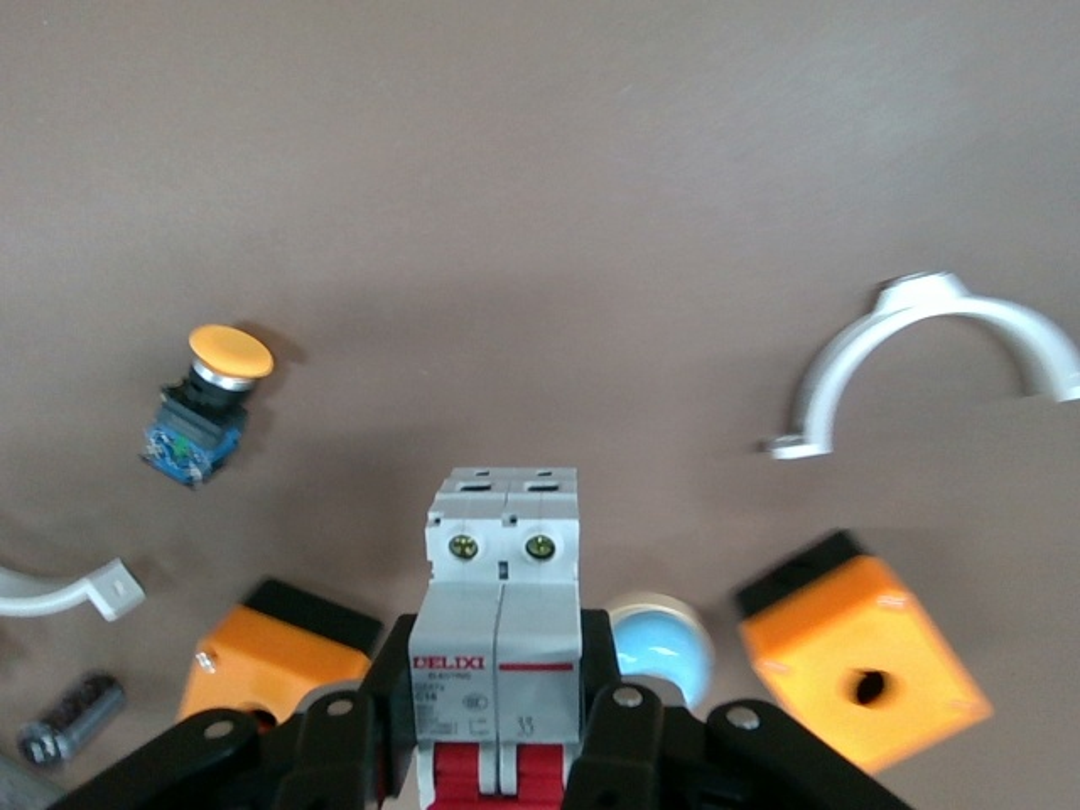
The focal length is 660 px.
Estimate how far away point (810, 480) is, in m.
0.338
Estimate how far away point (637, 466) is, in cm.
34.2
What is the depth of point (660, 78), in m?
0.293
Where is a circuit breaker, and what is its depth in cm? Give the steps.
Position in the image: (502, 628)
Edges: (412, 631), (581, 631)
Size in the image = 581 - 412 = 169 px
True size: about 3.5 cm
Depth = focal length * true size / size in the image = 660 * 3.5 / 169 = 13.7 cm
